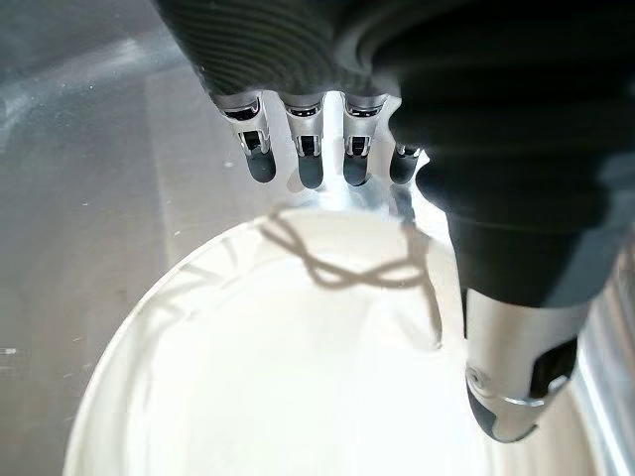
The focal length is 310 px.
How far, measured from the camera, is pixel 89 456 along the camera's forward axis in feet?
0.515

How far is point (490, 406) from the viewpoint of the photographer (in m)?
0.091

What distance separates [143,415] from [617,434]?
0.216 meters

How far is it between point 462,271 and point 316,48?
0.063 m

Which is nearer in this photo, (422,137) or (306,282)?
(422,137)

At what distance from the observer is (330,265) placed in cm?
18.4

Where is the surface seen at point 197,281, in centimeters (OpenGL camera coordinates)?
(-7.8, -1.6, -19.3)

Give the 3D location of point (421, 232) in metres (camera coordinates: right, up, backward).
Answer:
(0.055, 0.013, -0.178)

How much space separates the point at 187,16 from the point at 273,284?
143 mm

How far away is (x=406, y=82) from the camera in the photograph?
0.209 feet

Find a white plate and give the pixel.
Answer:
(298,367)

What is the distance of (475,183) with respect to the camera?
0.208 feet

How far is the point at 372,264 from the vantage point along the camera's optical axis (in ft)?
0.588

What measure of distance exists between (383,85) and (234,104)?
7.1 cm

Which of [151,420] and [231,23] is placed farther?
[151,420]

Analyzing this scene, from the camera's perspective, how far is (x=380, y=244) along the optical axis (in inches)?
7.04

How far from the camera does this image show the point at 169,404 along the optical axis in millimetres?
173
